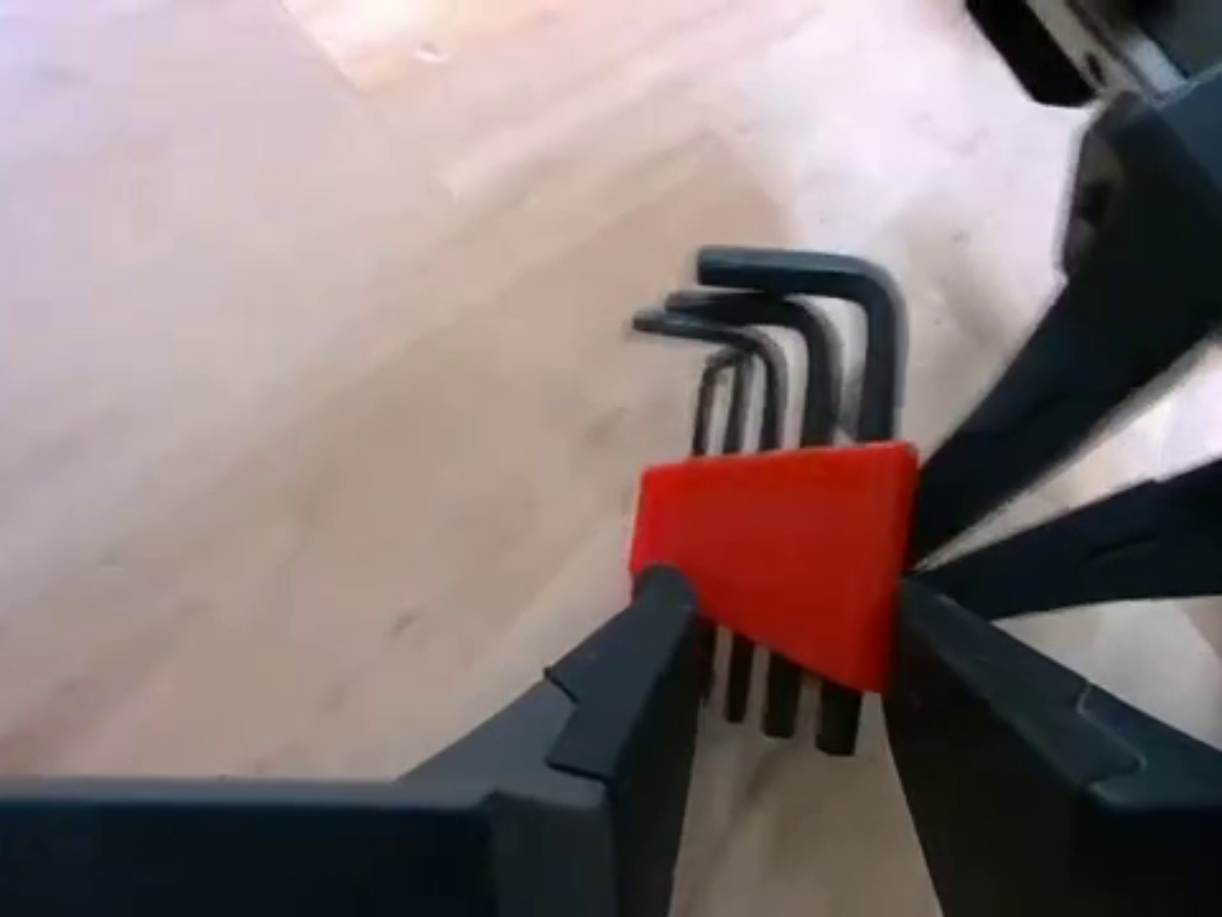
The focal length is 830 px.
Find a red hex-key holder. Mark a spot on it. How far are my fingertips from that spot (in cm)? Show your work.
Where the fingertips would meet: at (786, 610), depth ≈ 11.0 cm
Red hex-key holder: at (780, 526), depth ≈ 9.7 cm
Ahead = object depth − fingertip depth = 9.7 − 11.0 = -1.3 cm
Right of the fingertips ≈ -0.2 cm
Down from the fingertips ≈ -1.2 cm
Straight-line distance = √(ahead² + right² + down²) = √((-1.3)² + (-0.2)² + (-1.2)²) = 1.8 cm
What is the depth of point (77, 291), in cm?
7.6
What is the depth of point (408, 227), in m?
0.095
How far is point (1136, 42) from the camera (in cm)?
11.3
